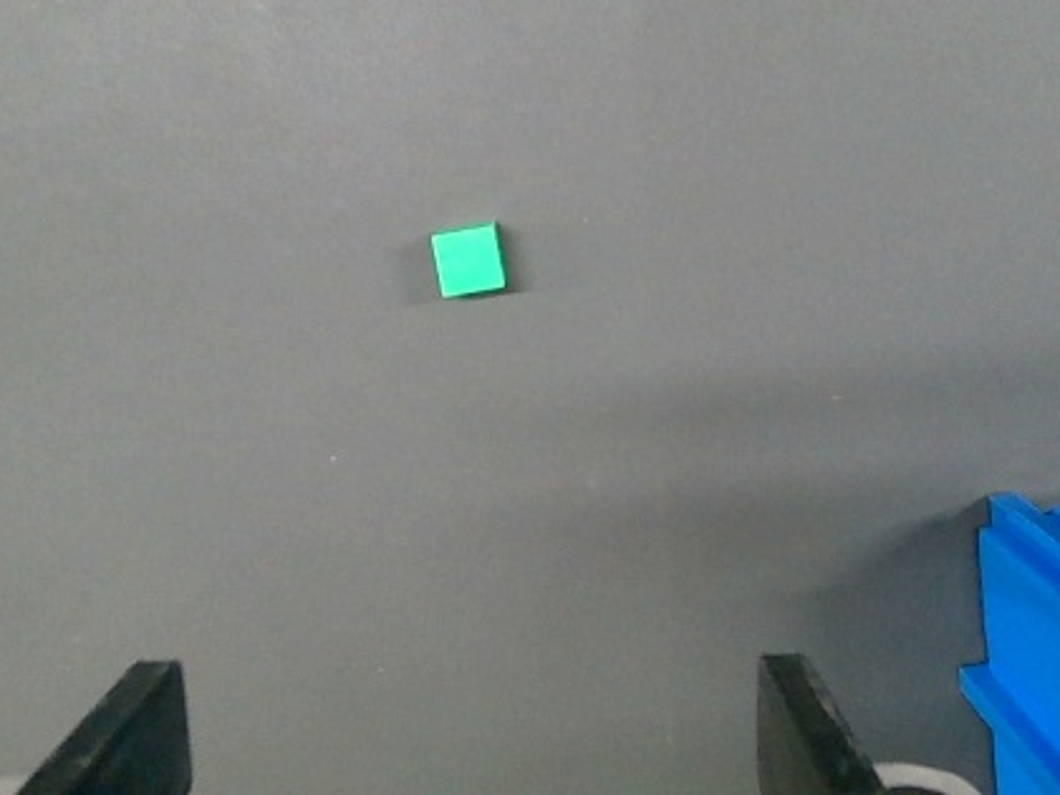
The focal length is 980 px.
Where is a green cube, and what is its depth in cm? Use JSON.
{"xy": [470, 268], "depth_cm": 54.3}
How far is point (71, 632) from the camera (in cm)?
62.5
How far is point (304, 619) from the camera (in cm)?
62.3
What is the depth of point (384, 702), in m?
0.635
